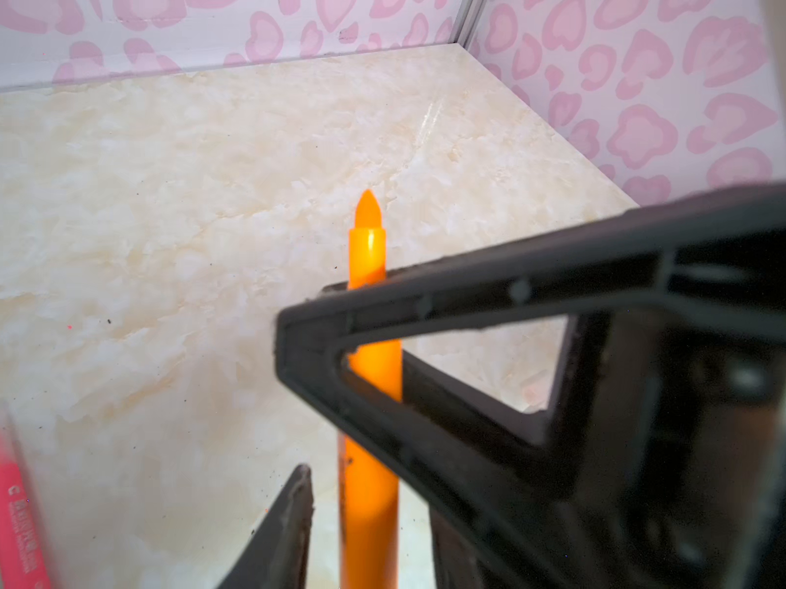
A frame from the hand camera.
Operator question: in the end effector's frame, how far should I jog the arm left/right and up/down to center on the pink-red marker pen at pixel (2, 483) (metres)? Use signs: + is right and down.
[-0.203, 0.084]
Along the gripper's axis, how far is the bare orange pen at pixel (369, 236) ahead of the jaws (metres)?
0.022
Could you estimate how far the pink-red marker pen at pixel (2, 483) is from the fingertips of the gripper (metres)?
0.228
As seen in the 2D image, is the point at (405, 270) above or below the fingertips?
above
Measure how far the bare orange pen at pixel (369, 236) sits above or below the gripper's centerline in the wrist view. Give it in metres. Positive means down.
-0.062
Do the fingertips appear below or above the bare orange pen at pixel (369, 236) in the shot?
below
